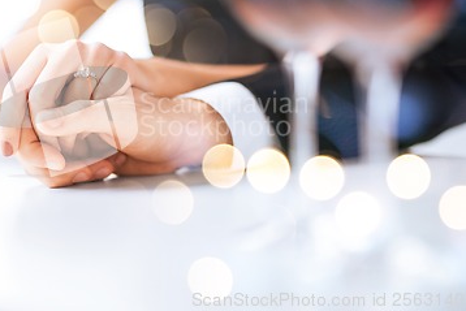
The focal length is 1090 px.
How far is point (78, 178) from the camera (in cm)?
75.5
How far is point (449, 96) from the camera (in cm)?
91.1
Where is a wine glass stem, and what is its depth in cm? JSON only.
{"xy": [303, 104], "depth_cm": 64.0}
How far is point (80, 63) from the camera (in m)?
0.76
